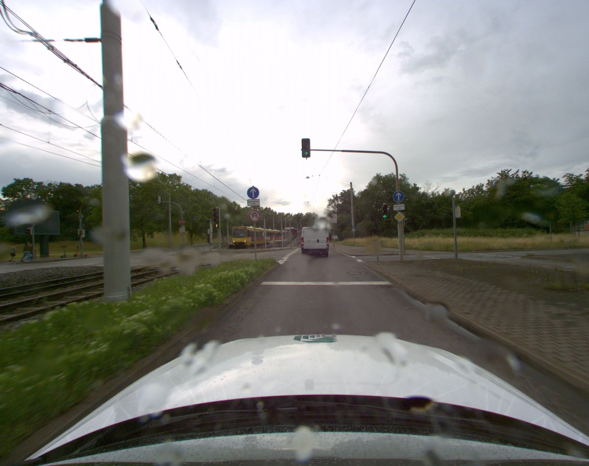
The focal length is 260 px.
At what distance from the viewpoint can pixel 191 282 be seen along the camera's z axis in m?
6.95

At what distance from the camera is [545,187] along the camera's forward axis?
34.3m

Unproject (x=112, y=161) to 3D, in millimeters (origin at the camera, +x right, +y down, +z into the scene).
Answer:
(-3747, -1465, 5714)

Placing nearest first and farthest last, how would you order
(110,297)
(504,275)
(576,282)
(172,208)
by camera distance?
(110,297) → (576,282) → (504,275) → (172,208)

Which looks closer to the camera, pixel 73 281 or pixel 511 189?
pixel 73 281

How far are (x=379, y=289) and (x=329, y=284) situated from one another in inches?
58.5

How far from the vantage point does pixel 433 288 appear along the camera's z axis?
6529mm

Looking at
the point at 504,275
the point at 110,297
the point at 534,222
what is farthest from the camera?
the point at 534,222

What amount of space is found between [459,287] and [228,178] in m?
10.5

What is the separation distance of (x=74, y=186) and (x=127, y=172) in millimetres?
70315

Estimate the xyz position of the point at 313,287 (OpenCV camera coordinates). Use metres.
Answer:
(0.58, 1.55, 7.52)

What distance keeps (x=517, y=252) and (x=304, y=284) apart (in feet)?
56.2

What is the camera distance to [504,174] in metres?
44.6

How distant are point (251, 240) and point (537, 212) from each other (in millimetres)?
42454

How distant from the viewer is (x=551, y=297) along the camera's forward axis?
5261mm

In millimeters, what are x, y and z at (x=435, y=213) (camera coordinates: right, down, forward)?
(23648, -3233, 42247)

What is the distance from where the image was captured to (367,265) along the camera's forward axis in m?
12.3

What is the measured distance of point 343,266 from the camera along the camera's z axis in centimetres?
1216

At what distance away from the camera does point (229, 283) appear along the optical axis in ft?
21.9

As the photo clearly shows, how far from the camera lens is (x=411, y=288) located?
22.6ft

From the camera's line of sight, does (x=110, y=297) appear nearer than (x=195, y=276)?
Yes

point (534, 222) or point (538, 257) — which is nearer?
point (538, 257)

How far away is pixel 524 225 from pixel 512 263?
32.3 metres
